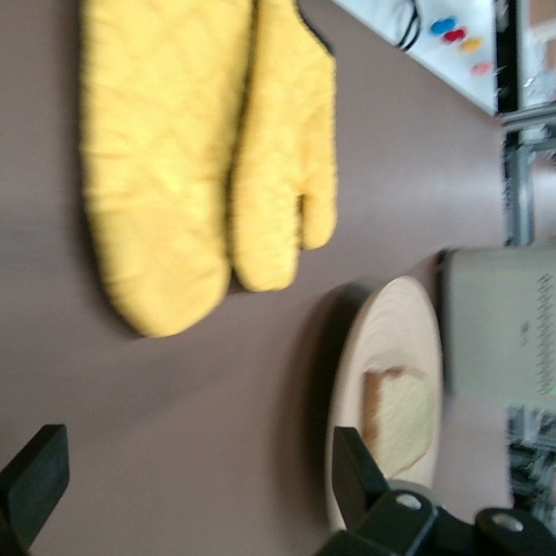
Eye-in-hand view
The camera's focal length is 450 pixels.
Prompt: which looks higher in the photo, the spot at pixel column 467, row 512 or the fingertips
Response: the fingertips

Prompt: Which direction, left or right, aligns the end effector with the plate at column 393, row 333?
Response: right

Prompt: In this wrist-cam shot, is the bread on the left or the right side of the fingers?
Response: right

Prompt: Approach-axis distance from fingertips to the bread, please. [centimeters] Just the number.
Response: 31.7

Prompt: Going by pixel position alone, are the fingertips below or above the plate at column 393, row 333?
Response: below

